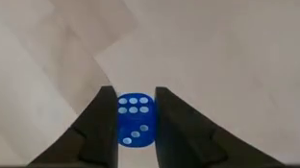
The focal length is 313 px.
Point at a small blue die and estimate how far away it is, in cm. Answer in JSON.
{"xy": [135, 120], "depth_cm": 9.7}
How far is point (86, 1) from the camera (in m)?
0.228
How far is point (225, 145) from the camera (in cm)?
6.6
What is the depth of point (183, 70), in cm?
22.1
